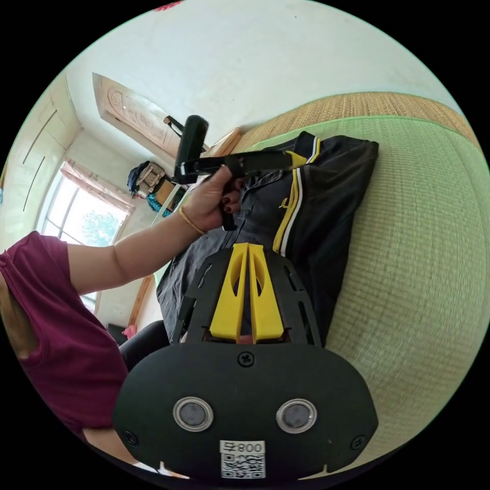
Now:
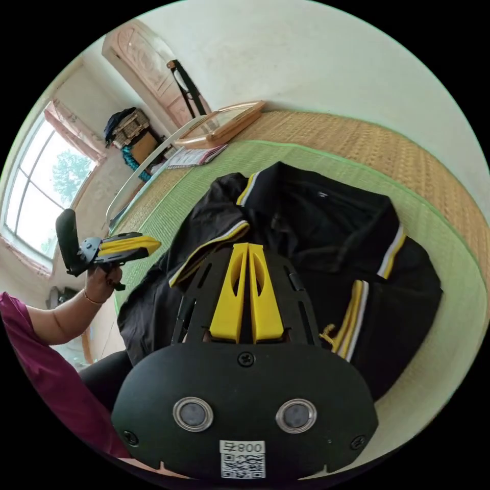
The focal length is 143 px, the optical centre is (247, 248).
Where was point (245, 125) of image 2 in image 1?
[232, 146]
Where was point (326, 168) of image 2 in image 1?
[274, 143]
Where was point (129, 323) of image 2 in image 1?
[166, 281]
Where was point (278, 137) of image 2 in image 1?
[250, 143]
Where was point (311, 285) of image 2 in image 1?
[264, 186]
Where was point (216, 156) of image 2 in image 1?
hidden
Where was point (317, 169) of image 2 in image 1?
[269, 146]
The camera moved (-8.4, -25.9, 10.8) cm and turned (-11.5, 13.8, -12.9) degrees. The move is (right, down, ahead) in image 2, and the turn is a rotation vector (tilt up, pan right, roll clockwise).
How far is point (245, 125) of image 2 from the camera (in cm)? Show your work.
Match in image 1: (232, 146)
Lens distortion: too large to triangulate
Depth ≈ 45.9 cm
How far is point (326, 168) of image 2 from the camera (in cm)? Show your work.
Match in image 1: (274, 143)
Lens distortion: too large to triangulate
Depth ≈ 26.1 cm
